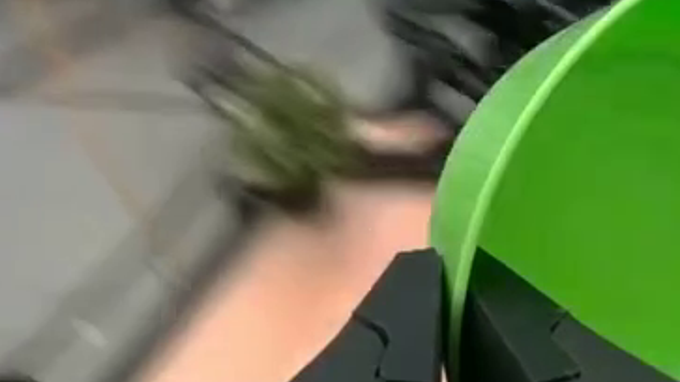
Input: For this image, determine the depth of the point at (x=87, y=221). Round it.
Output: 2.51 meters
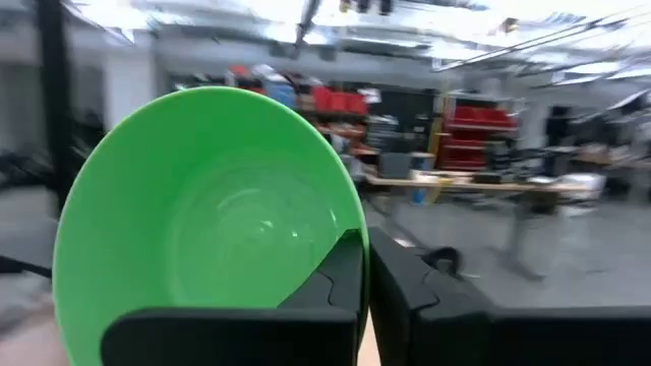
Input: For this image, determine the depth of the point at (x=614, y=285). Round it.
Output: 2.55 meters
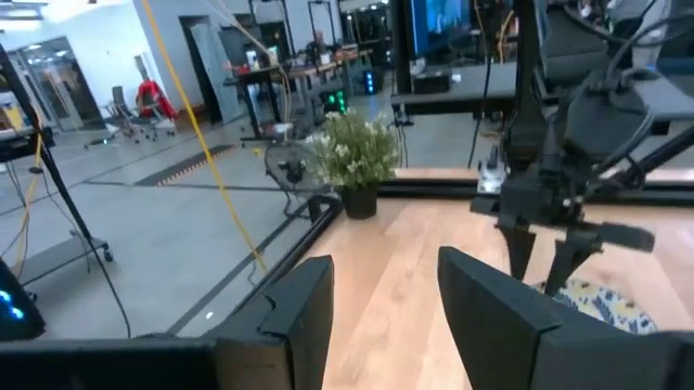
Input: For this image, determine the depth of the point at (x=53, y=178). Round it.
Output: 2.38 meters
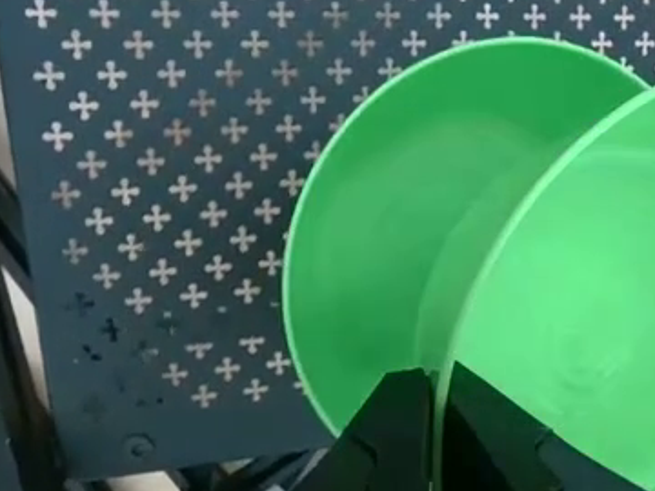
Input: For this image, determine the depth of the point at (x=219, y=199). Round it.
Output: 0.18 meters
